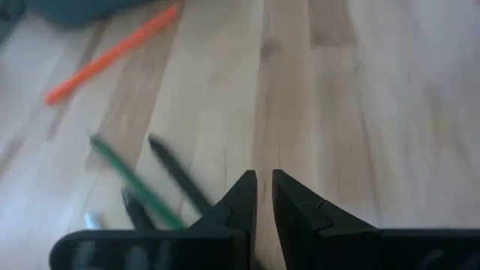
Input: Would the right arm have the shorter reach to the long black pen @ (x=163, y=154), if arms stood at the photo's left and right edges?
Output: no
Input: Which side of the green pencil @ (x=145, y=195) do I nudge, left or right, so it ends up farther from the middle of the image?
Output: right
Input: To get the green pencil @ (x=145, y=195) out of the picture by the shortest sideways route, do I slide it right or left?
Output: left
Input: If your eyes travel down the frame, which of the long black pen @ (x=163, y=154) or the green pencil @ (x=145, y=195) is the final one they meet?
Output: the green pencil
